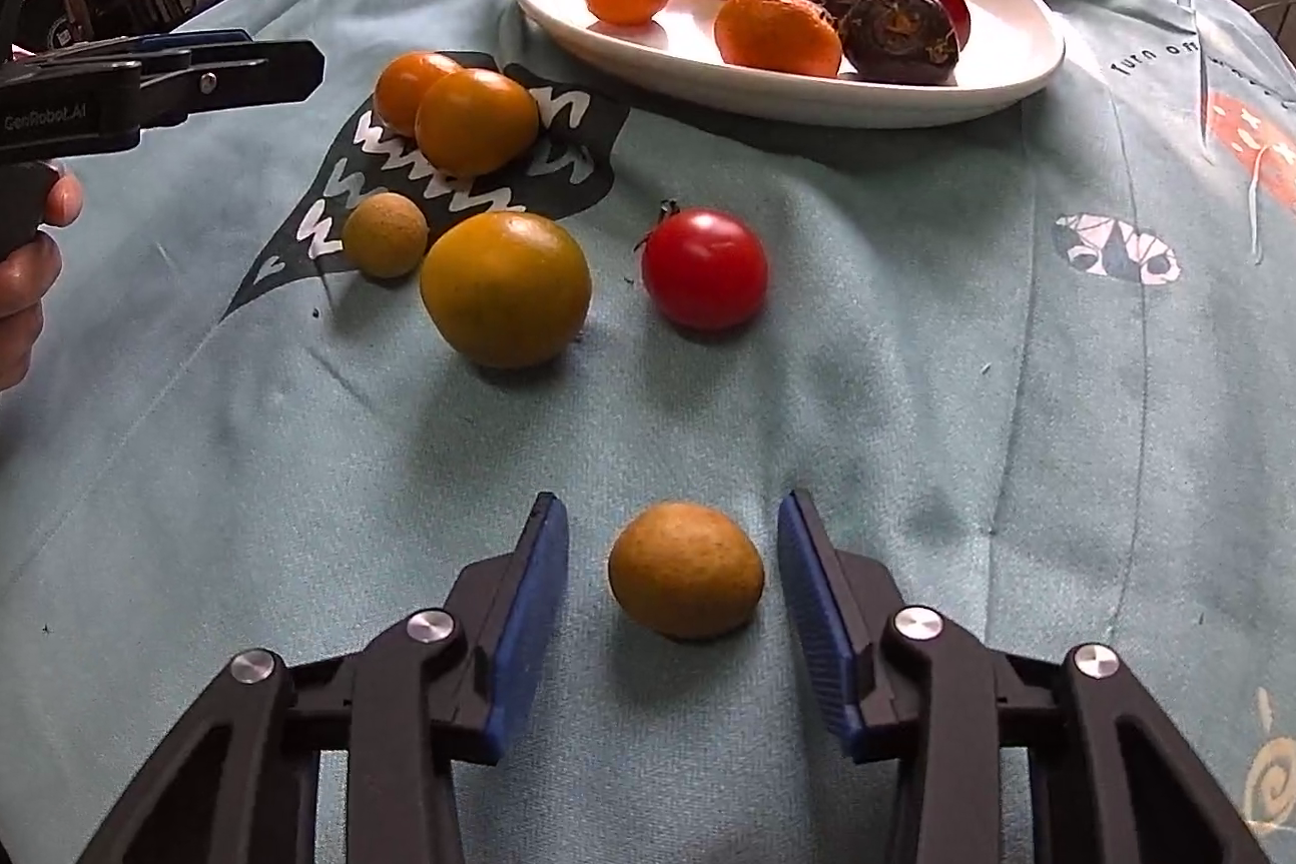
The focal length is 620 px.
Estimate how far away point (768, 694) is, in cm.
9.8
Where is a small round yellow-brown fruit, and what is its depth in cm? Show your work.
Location: (686, 568)
Edge pixels: (612, 547), (761, 597)
Span in the image = sqrt((761 - 612)^2 + (597 - 547)^2) = 157 px
Real span: about 2.8 cm
Distance from the camera = focal length * real span / span in the image = 620 * 2.8 / 157 = 11.1 cm
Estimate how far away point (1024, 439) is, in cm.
12.9
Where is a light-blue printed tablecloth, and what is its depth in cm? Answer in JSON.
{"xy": [1035, 401], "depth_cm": 13.5}
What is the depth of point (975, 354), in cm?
14.6
